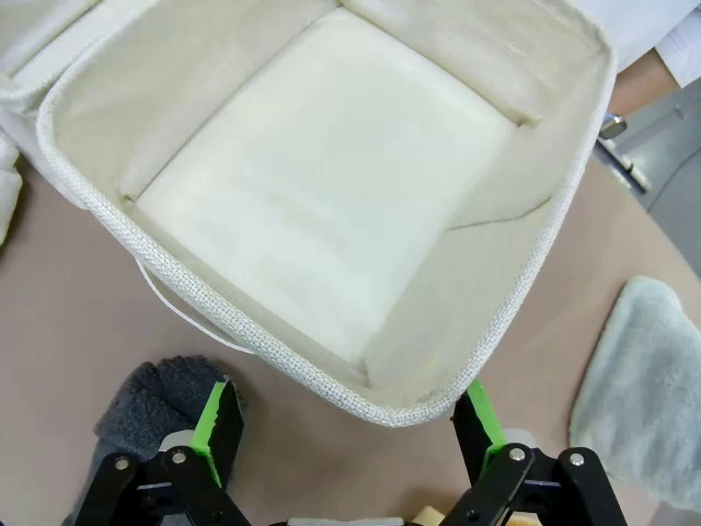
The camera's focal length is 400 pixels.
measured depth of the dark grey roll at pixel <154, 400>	0.183 meters.
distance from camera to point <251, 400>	0.244 meters.
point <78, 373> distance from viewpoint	0.226 meters.
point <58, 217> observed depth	0.243 meters.
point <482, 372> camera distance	0.274 meters.
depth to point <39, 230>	0.239 meters.
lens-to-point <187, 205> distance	0.258 meters.
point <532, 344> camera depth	0.285 meters.
